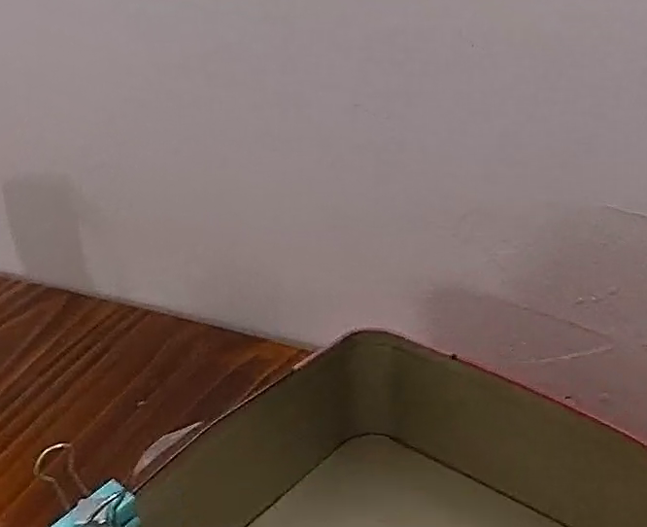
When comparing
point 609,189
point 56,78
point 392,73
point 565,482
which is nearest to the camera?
point 565,482

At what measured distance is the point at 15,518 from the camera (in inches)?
8.60

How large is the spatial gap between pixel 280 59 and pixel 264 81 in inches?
0.53

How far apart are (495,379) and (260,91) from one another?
166mm

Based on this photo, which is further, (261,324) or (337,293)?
(261,324)

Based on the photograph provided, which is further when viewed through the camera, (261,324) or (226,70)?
(261,324)

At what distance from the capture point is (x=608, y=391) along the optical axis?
0.250 meters

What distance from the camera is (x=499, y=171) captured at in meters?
0.239

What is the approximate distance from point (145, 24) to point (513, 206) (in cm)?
19.9

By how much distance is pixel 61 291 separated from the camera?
0.404 metres

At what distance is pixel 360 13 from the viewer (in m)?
0.237

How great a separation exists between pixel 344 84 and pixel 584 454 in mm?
177

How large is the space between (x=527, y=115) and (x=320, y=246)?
12.1 centimetres

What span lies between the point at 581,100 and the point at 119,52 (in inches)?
8.94

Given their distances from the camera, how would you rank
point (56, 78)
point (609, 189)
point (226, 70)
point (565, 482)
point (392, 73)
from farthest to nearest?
point (56, 78), point (226, 70), point (392, 73), point (609, 189), point (565, 482)

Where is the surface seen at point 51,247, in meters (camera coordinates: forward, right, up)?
(0.396, -0.190, 0.020)

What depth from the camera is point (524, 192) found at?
0.237 metres

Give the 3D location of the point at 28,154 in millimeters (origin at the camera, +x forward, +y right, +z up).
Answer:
(366, -193, 84)

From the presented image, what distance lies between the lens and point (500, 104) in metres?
0.227

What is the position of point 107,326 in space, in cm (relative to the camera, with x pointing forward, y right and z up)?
(35.4, -13.4, -3.5)

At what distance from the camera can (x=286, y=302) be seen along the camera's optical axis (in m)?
0.321

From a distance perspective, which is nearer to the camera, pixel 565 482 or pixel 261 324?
pixel 565 482

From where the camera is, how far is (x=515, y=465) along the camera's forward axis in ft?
0.695
